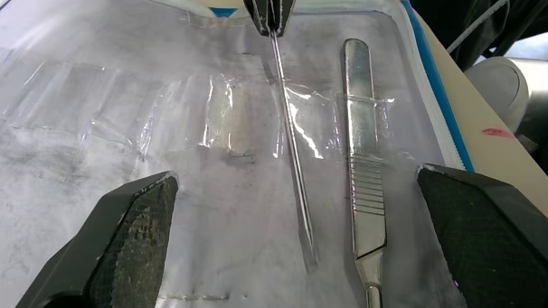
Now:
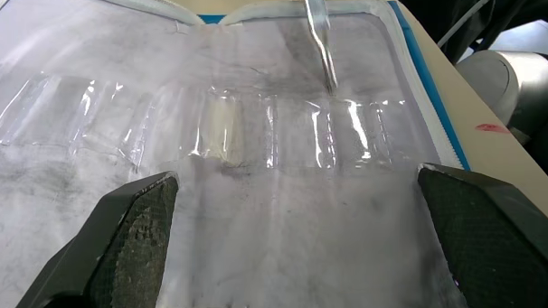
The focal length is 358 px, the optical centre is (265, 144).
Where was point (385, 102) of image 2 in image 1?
[392, 100]
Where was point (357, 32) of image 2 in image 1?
[368, 30]
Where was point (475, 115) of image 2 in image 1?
[482, 118]
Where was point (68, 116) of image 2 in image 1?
[78, 101]
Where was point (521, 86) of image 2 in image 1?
[531, 93]
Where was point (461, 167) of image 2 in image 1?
[464, 169]
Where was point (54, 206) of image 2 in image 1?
[62, 189]
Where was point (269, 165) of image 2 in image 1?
[274, 155]
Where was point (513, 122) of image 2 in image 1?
[521, 129]
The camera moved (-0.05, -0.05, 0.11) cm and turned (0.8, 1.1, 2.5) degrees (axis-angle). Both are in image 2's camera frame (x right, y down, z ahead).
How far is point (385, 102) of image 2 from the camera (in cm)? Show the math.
Match in image 1: (392, 100)
Lens distortion: small
Corrected for the turn = (392, 100) rotated by (-0.8, -1.1, -2.5) degrees = (382, 100)
Shift in x = 382 - 385 = -3 px, too small to triangulate
Depth ≈ 13.1 cm
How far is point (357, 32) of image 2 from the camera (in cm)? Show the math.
Match in image 1: (368, 30)
Lens distortion: small
Corrected for the turn = (368, 30) rotated by (-0.8, -1.1, -2.5) degrees = (355, 32)
Shift in x = 355 - 357 = -2 px, too small to triangulate
Depth ≈ 16.3 cm
